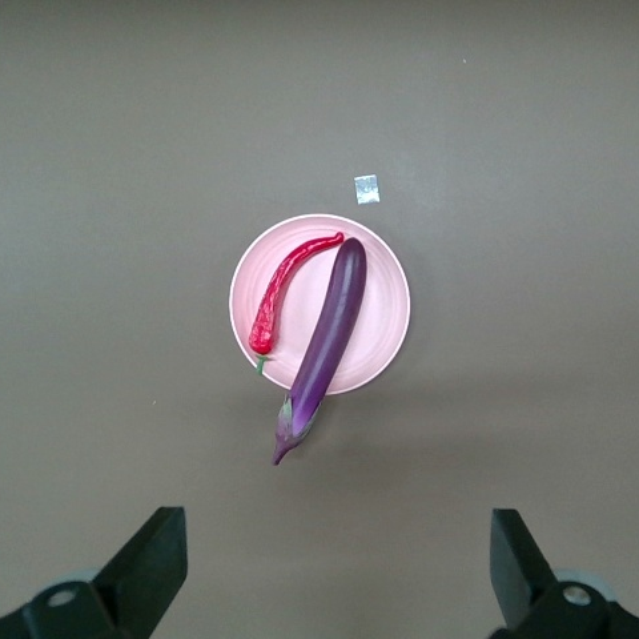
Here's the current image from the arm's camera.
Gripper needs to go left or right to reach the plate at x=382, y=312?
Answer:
right
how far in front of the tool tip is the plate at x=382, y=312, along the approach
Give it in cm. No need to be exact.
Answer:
42
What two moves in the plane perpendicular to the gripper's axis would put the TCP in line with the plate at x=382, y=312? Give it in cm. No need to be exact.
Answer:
right 2 / up 4
